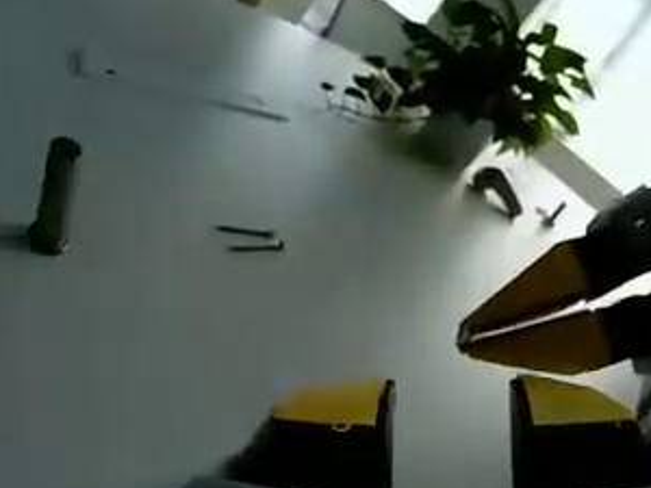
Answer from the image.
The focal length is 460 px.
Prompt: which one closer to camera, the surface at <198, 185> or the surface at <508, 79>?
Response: the surface at <198, 185>

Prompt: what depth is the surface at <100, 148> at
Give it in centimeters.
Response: approximately 33.5 centimeters

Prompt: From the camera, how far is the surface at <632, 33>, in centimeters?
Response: approximately 193.4 centimeters

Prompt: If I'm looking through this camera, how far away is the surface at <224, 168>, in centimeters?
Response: approximately 42.2 centimeters

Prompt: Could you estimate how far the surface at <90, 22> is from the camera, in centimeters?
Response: approximately 47.9 centimeters

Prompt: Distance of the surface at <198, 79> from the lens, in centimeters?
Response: approximately 53.9 centimeters

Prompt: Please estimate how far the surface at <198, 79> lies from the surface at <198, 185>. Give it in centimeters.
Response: approximately 23.0 centimeters

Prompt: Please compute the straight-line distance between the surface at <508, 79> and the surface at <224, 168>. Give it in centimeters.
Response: approximately 62.4 centimeters

